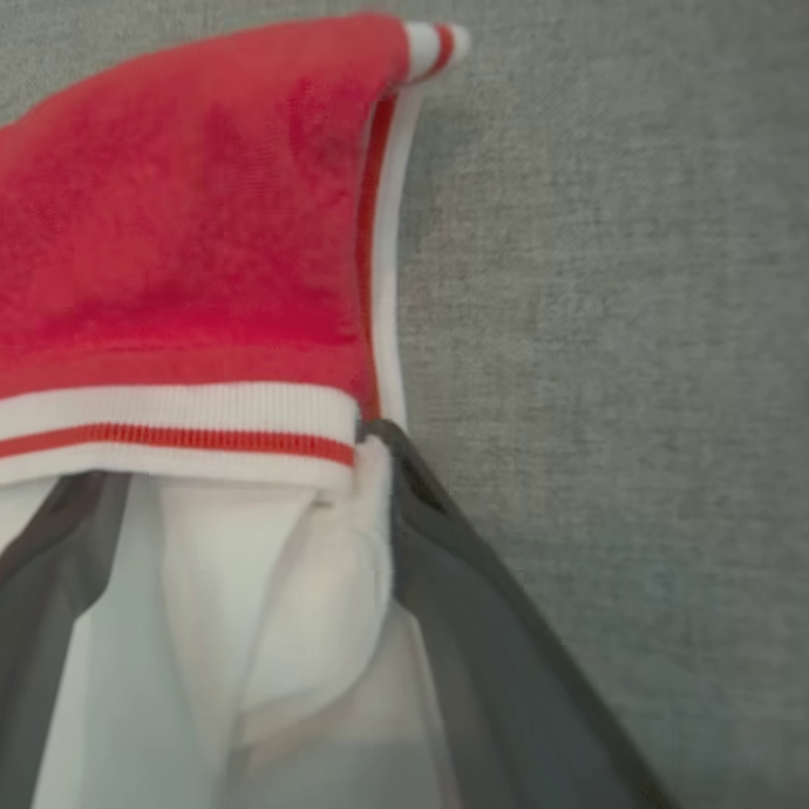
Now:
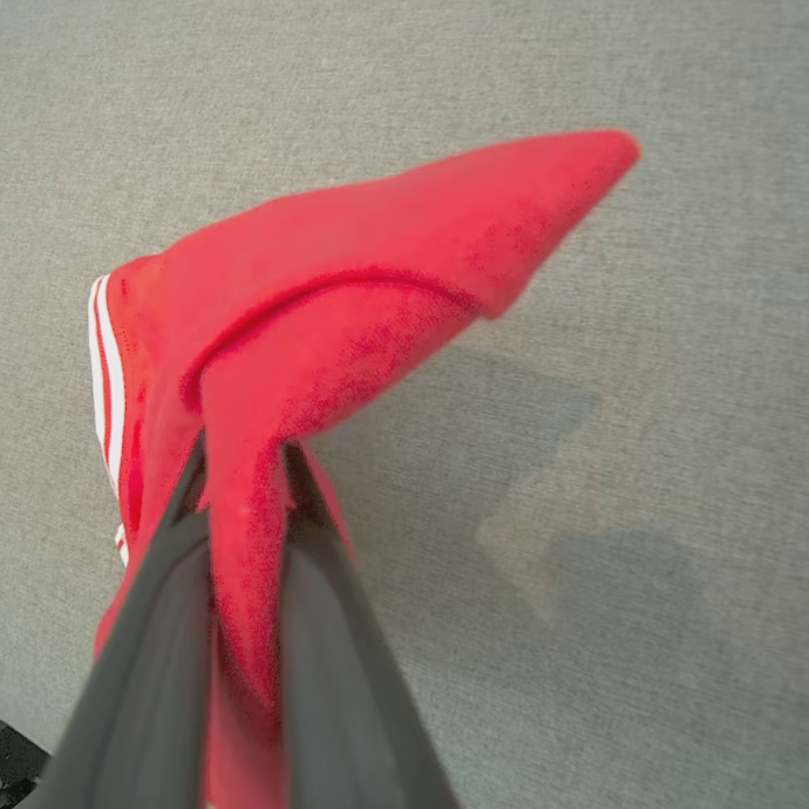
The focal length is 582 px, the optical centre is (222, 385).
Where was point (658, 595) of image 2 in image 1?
[510, 374]
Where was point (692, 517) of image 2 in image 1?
[536, 210]
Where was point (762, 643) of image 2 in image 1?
[739, 415]
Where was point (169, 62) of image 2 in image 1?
out of view
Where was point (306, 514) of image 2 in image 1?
on the gripper
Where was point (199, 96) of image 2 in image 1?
out of view
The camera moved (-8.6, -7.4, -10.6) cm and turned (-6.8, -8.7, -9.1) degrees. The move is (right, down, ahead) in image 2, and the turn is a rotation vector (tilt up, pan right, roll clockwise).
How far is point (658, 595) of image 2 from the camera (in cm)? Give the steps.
Match in image 1: (510, 374)
Lens distortion: too large to triangulate
Depth by eye ≈ 18.9 cm
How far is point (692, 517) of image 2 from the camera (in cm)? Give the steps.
Match in image 1: (536, 210)
Lens distortion: too large to triangulate
Depth by eye ≈ 18.8 cm
